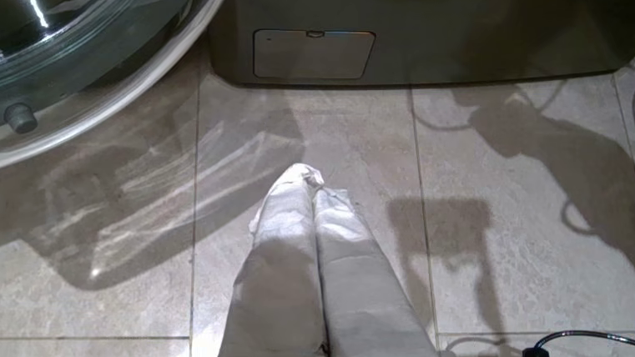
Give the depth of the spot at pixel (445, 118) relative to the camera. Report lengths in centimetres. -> 88 cm.
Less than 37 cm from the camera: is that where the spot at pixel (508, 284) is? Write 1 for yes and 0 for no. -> 0
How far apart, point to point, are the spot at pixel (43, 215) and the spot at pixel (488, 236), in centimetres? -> 65 cm
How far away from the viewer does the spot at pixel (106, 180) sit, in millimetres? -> About 781 mm from the camera.
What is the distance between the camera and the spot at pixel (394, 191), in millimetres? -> Looks like 826 mm.
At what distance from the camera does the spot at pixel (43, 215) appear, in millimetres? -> Close to 750 mm.
